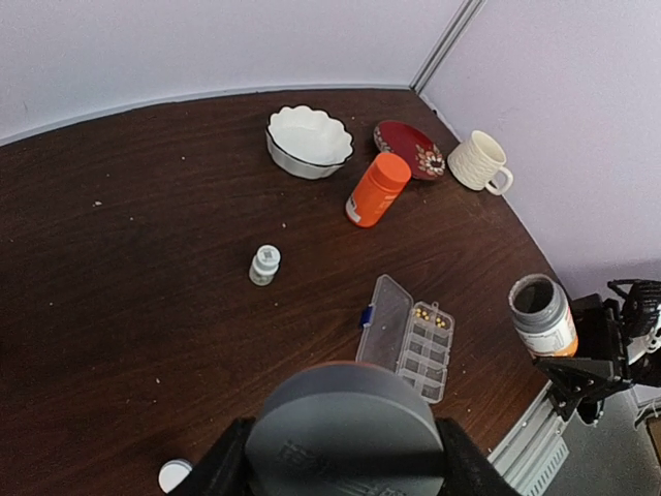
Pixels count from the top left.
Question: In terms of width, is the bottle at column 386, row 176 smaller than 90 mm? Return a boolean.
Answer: True

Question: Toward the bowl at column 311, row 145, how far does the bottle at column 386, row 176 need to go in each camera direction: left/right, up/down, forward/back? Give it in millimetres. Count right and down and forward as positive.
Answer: -104, -80, 118

